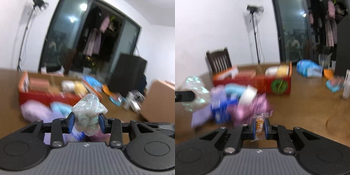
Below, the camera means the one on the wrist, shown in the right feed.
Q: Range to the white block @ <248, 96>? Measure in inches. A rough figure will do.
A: The camera is 10in from the white block @ <248, 96>.
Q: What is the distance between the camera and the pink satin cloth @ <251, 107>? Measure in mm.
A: 224mm from the camera.
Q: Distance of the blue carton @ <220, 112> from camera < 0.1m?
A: No.
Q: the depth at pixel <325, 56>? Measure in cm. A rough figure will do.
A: 51cm.
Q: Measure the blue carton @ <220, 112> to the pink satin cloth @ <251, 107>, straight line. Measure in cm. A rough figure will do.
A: About 8cm apart.
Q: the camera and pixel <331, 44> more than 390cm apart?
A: No.
